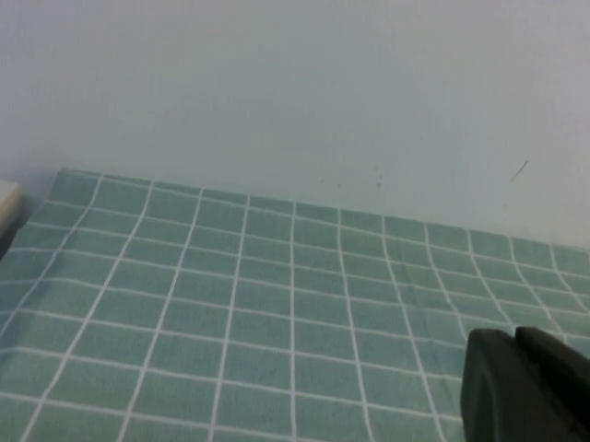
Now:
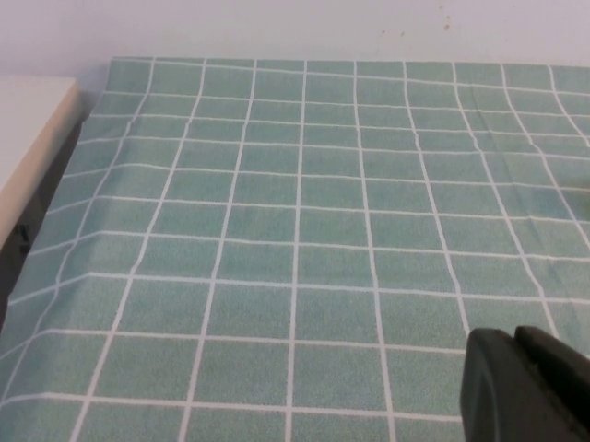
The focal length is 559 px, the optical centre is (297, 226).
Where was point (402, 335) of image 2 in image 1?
out of view
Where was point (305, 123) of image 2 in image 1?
[242, 256]
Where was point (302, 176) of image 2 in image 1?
[234, 309]
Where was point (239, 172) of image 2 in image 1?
[171, 298]
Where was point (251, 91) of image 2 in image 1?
[193, 218]
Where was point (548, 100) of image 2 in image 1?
[466, 261]
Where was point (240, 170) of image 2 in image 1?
[172, 296]
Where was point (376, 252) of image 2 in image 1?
[298, 398]
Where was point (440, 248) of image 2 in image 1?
[359, 399]
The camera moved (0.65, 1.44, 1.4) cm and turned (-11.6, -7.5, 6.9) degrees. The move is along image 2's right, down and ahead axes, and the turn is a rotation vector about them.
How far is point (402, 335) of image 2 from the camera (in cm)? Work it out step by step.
Match in image 1: out of view, so can't triangulate
Estimated depth ≈ 29.1 cm
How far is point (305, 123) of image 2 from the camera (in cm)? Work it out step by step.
Match in image 1: (242, 256)
Lens distortion: small
Without the rotation = (242, 256) rotated by (11.6, 7.5, -6.9) degrees = (312, 144)
Shift in y = 144 - 123 = 21 px
Pixels from centre = 144 - 226 = -82 px
Depth = (focal length × move down - pixels from centre × move ahead) / shift = (559 × 1.44 - (-82) × 1.4) / 21 = (804.96 - (-114.8)) / 21 = 919.76 / 21 = 43.8 cm
